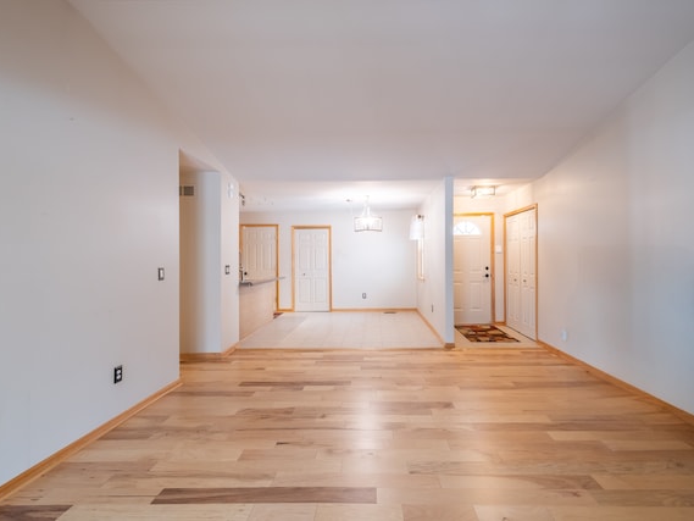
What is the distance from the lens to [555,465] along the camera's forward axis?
1780mm

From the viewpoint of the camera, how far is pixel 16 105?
1.83m

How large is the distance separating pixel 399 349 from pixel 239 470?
277 cm

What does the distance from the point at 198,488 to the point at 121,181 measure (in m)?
2.25

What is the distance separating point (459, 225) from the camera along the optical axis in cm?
596

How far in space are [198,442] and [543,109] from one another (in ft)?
13.3

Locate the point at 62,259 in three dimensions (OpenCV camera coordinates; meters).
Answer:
(-1.79, -0.01, 2.08)

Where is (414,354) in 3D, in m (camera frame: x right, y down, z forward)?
(0.89, 1.23, 4.07)

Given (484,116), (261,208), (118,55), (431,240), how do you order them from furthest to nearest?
1. (261,208)
2. (431,240)
3. (484,116)
4. (118,55)

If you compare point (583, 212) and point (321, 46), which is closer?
point (321, 46)

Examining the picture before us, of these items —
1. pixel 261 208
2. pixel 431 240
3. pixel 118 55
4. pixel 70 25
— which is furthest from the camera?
pixel 261 208

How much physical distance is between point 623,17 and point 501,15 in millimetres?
853

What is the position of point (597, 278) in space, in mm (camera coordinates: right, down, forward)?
(2674, 194, 3201)

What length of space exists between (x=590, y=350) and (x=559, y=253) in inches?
49.0

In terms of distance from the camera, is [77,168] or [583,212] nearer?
[77,168]

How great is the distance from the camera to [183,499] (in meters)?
1.66

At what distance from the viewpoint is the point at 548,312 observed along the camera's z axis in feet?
13.8

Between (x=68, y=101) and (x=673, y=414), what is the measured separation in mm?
4917

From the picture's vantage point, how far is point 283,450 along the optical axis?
2.03m

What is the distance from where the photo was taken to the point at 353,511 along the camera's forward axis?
60.0 inches

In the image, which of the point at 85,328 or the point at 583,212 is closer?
the point at 85,328

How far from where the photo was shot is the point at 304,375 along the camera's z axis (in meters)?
3.39

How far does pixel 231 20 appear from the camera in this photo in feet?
7.34
